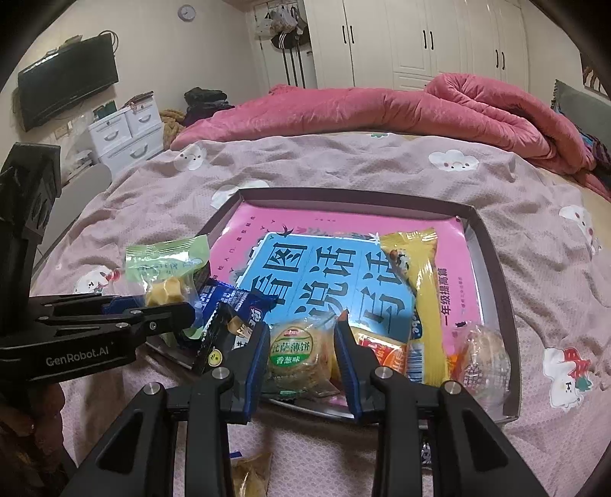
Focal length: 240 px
Input: What's the distance from my viewpoint to the point at 379,83?
Output: 173.4 cm.
Input: Less than 23 cm between the lens and the point at 444,174? Answer yes or no.
Output: No.
Input: For this image, determine the depth of the point at 204,95.
Output: 154.0 cm.
